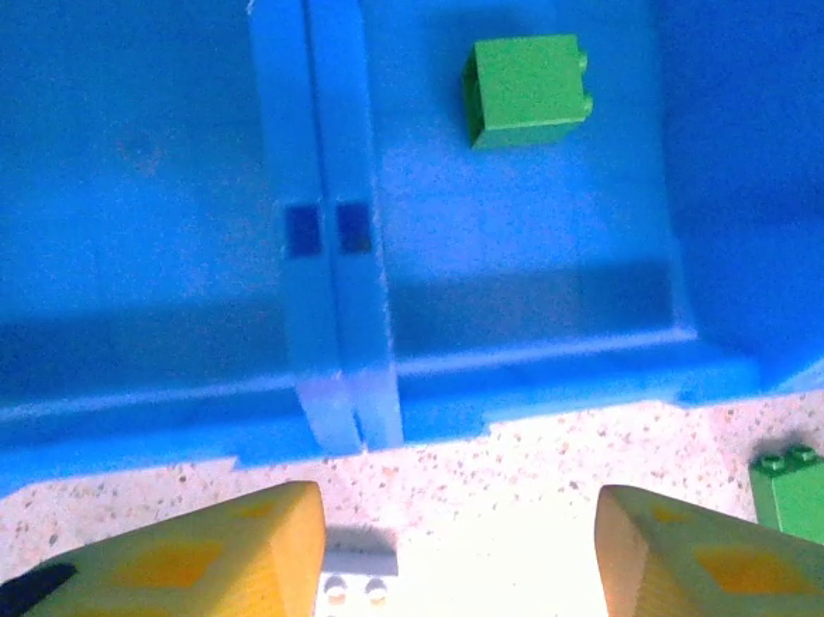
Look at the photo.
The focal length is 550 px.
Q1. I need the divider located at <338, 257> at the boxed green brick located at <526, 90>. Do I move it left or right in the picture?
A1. right

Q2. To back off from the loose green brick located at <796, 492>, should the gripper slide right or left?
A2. left

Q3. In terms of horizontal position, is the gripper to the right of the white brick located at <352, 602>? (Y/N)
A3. Y

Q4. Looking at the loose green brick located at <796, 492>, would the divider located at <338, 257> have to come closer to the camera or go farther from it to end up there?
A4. farther

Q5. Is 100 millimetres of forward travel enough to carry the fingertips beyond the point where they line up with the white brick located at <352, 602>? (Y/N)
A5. Y

